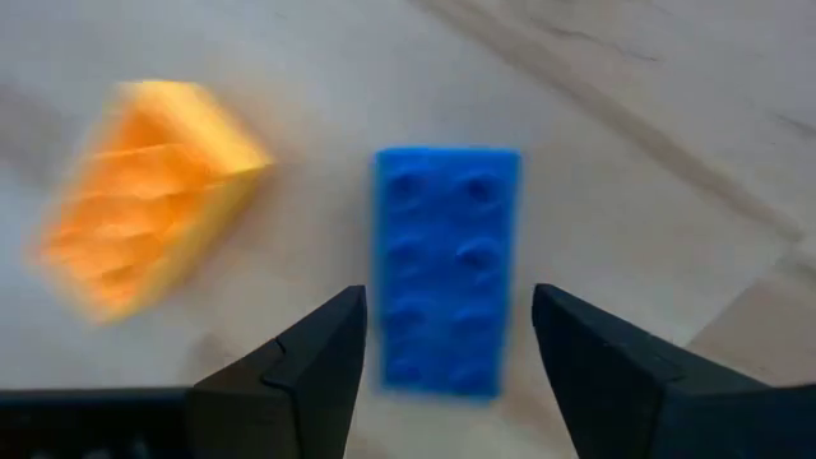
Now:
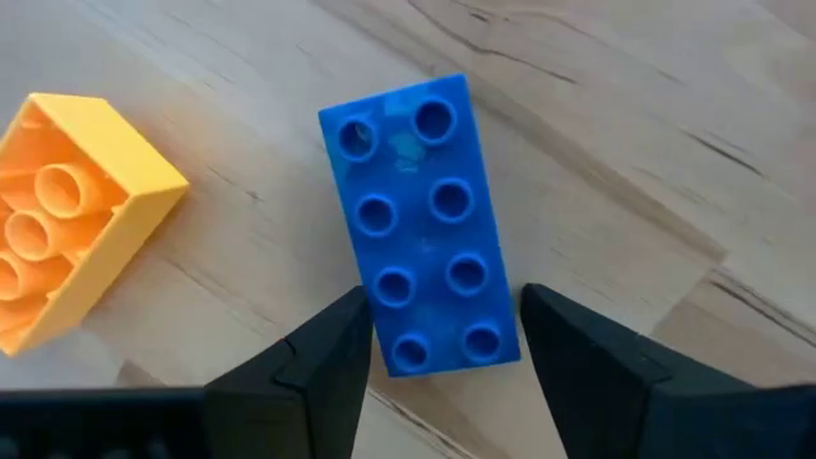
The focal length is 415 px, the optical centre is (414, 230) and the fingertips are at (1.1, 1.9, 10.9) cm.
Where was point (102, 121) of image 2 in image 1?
[197, 108]
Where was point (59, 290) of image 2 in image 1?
[152, 265]
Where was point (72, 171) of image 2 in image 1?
[167, 154]
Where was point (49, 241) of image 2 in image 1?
[146, 218]
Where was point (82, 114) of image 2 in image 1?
[179, 102]
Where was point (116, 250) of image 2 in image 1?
[204, 228]
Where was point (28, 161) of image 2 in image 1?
[129, 143]
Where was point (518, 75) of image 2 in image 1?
[597, 56]
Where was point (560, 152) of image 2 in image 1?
[631, 132]
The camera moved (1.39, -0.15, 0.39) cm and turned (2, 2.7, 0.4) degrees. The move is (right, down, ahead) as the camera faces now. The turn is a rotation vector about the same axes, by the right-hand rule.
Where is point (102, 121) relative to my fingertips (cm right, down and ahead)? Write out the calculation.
In image 1: (197, 108)
Lens distortion: small
Corrected for the turn = (197, 108) rotated by (-2, -2.7, -0.4) degrees = (173, 122)
Disparity in x = 173 - 102 = 71 px
Pixels from centre = 173 - 414 = -241 px
Depth = (focal length × move right - pixels from centre × move ahead) / disparity = (415 × 1.39 - (-241) × 0.39) / 71 = (576.85 - (-93.99)) / 71 = 670.84 / 71 = 9.4 cm
Right of the camera = (x - centre x) × depth / focal length = (102 - 414) × 9.4 / 415 = -7.1 cm
Down from the camera = (y - centre y) × depth / focal length = (121 - 230) × 9.4 / 415 = -2.5 cm
From the fingertips = (right, down, depth) - fingertips = (-7.1, -2.5, 9.4) - (1.1, 1.9, 10.9) = (-8.2, -4.4, -1.5) cm
Between the fingers? no
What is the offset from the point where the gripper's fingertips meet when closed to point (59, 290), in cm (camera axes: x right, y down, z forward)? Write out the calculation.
In image 1: (152, 265)
Lens distortion: small
Corrected for the turn = (152, 265) rotated by (-2, -2.7, -0.4) degrees = (123, 283)
Disparity in x = 123 - 59 = 64 px
Pixels from centre = 123 - 414 = -291 px
Depth = (focal length × move right - pixels from centre × move ahead) / disparity = (415 × 1.39 - (-291) × 0.39) / 64 = (576.85 - (-113.49)) / 64 = 690.34 / 64 = 10.8 cm
Right of the camera ≈ -9.4 cm
Down from the camera ≈ 1.6 cm
From the fingertips = (right, down, depth) - fingertips = (-9.4, 1.6, 10.8) - (1.1, 1.9, 10.9) = (-10.5, -0.3, -0.1) cm
Between the fingers? no
